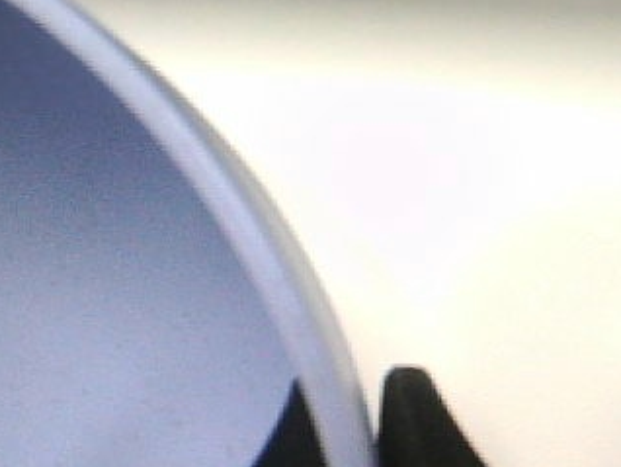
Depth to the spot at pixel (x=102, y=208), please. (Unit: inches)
5.4 in
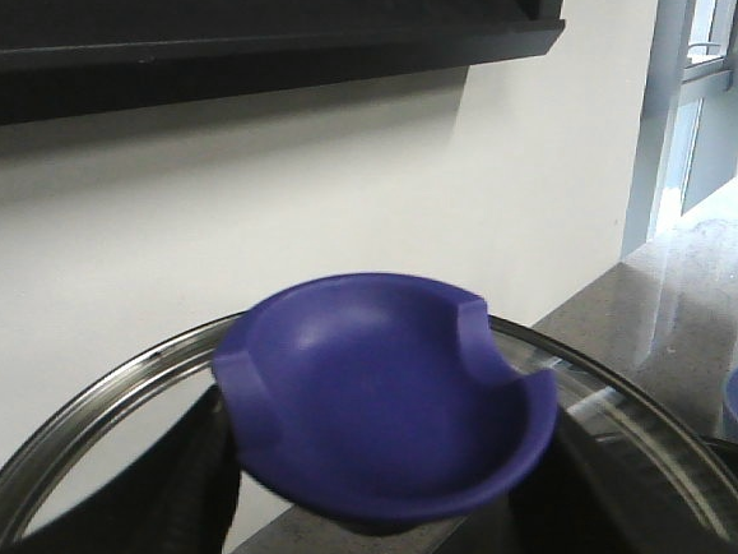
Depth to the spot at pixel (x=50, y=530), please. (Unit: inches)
2.9 in
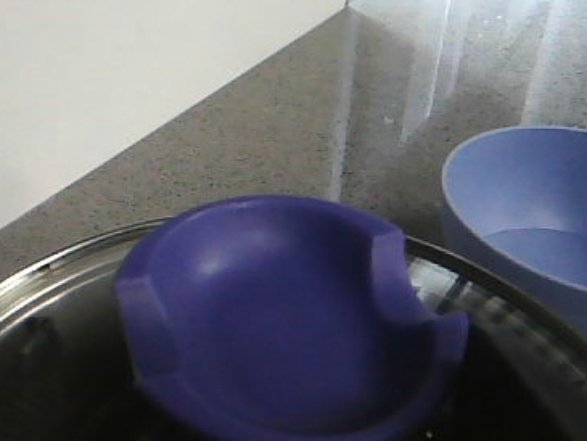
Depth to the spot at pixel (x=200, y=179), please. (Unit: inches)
19.7 in
